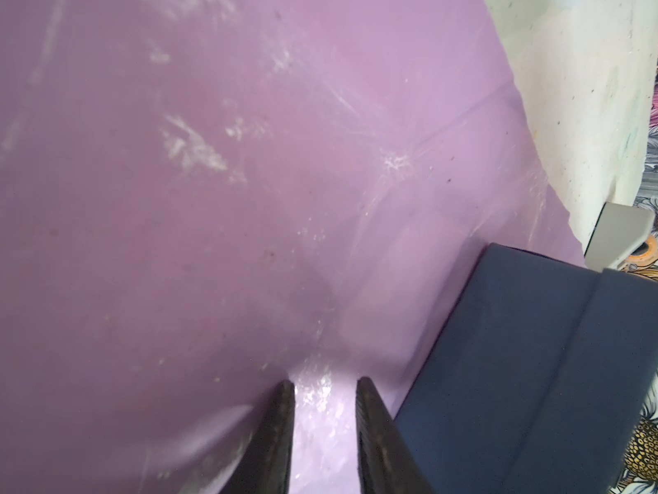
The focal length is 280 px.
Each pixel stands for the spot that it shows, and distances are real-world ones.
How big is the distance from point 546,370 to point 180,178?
0.148 metres

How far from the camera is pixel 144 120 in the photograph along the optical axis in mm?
54

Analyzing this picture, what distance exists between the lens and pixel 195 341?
0.239 feet

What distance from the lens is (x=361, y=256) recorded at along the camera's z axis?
0.101 meters

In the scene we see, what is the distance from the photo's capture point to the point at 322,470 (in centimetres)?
12.0

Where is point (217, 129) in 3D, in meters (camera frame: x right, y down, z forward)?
(-0.025, -0.025, 0.062)

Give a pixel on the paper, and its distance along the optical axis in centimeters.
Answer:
(197, 214), 6.5 centimeters

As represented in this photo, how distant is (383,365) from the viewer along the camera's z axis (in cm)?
12.9

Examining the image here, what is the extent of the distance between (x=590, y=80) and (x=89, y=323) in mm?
340

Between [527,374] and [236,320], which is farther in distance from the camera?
[527,374]

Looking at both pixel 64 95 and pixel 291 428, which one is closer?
pixel 64 95

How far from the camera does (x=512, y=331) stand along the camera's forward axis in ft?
0.431

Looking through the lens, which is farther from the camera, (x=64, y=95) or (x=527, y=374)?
(x=527, y=374)

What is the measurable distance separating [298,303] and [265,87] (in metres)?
0.059

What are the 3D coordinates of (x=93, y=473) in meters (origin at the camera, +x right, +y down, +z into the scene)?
(-0.055, 0.049, 0.066)

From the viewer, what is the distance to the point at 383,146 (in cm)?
9.1

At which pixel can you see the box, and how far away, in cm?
(541,364), 11.9 cm

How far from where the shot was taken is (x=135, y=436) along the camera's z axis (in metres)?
0.069

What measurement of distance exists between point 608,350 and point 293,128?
13.6cm
